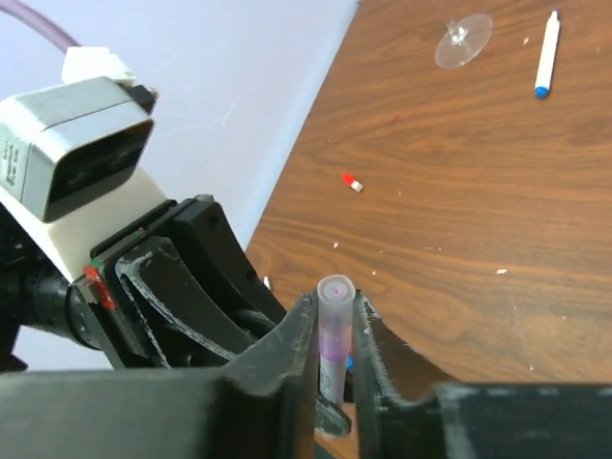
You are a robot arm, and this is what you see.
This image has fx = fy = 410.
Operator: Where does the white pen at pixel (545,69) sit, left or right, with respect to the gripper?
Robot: right
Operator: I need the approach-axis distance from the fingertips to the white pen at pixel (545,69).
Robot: 32.2cm
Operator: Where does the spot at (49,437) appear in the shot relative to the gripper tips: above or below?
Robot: below
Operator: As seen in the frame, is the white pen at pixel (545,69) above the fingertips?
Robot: yes
